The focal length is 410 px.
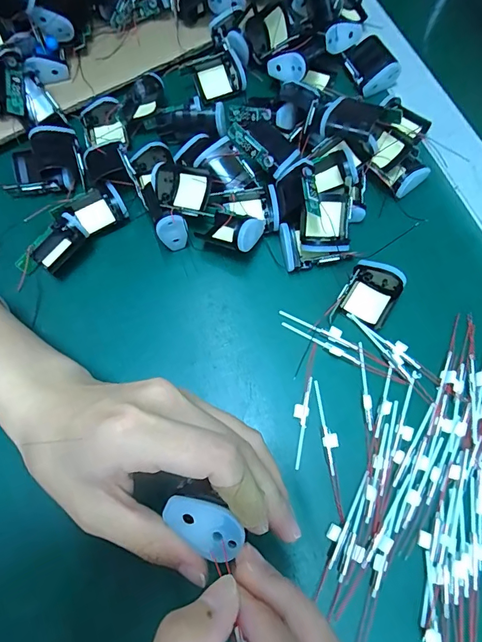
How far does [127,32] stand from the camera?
1.264 feet

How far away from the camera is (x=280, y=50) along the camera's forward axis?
0.35 m

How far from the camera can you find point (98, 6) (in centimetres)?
37.6

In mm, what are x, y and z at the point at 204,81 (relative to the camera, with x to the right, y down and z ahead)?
(-34, -220, 375)

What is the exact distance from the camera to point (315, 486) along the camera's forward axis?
253mm

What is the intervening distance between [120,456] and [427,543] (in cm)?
19.3

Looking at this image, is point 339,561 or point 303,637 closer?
point 303,637

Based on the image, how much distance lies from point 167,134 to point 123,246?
106 mm

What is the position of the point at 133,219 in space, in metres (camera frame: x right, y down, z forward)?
(-0.087, -0.082, 0.329)

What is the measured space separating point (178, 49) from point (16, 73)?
0.463 feet

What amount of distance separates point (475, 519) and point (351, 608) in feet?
0.29

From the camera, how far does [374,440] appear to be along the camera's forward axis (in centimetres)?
26.1

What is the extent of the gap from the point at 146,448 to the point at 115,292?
0.18 metres

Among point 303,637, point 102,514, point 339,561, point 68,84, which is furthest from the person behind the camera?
point 68,84

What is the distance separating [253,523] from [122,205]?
252 millimetres

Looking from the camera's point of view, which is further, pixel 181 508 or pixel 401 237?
pixel 401 237

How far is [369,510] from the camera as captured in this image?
0.804 ft

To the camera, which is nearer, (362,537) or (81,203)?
(362,537)

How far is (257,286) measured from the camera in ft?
1.00

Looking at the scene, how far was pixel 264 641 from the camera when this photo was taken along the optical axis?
133mm

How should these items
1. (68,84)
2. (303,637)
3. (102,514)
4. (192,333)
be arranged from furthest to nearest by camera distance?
1. (68,84)
2. (192,333)
3. (102,514)
4. (303,637)

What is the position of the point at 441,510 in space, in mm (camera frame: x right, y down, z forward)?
(121, 114, 246)

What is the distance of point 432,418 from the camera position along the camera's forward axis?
26.6 centimetres
